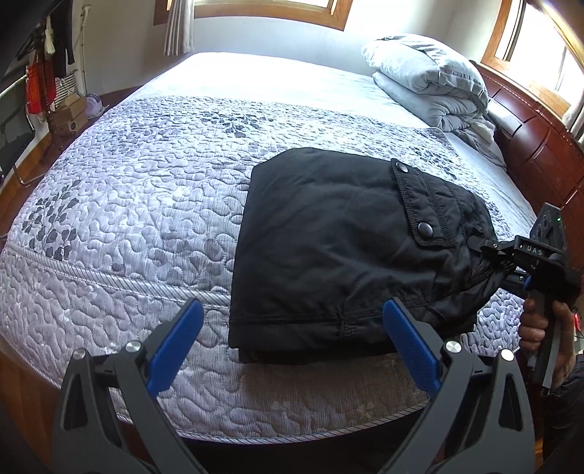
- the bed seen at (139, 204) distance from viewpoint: 10.9in
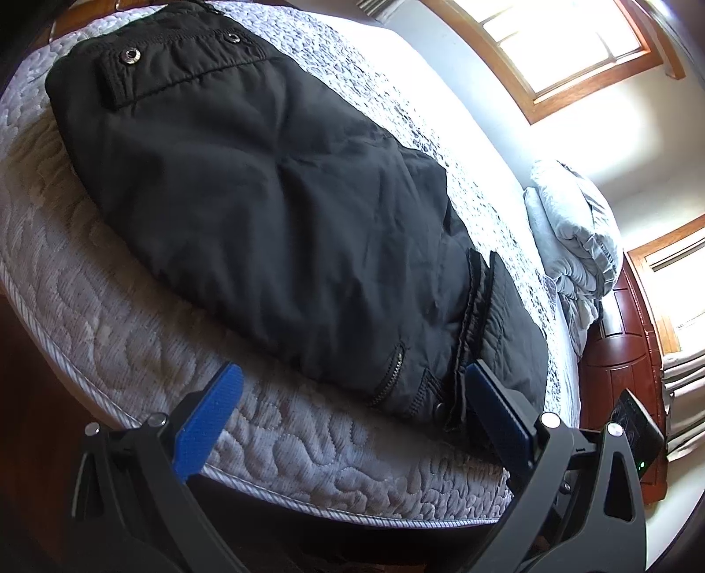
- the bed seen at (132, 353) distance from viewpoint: 3.9in
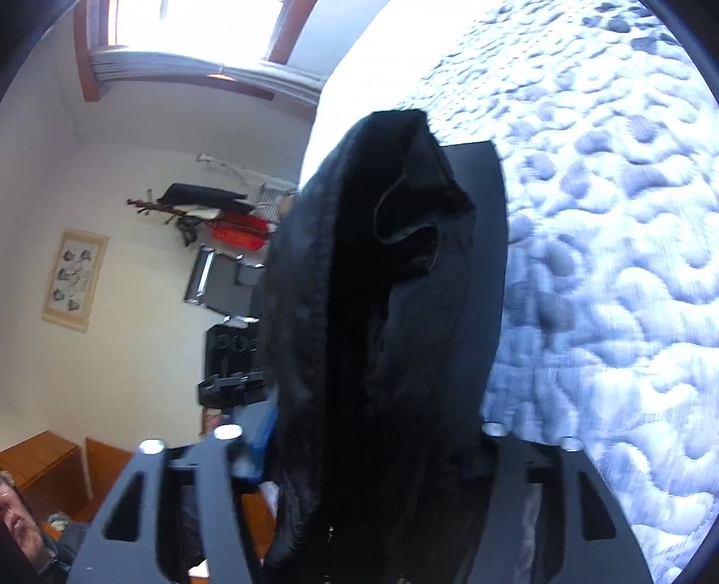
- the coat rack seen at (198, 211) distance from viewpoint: 76.5in
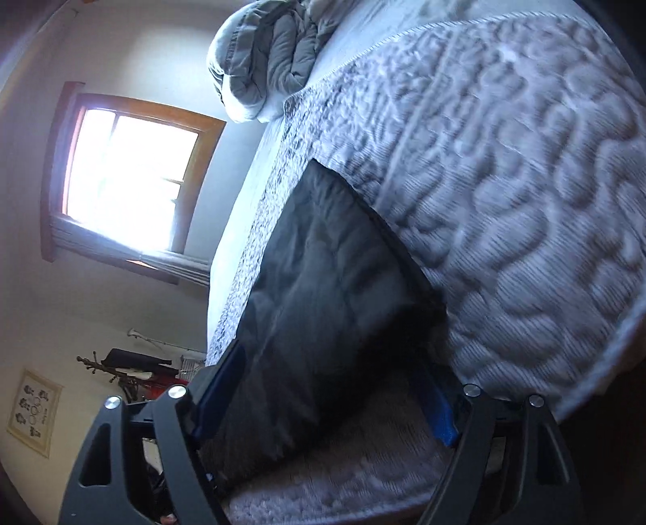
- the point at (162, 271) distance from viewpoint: 94.2in
